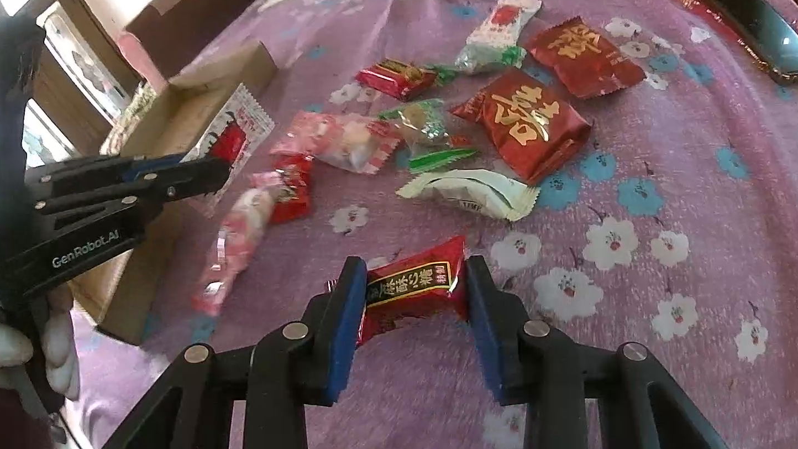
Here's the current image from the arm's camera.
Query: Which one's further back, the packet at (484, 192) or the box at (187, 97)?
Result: the box
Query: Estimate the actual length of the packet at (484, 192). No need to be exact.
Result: roughly 0.06 meters
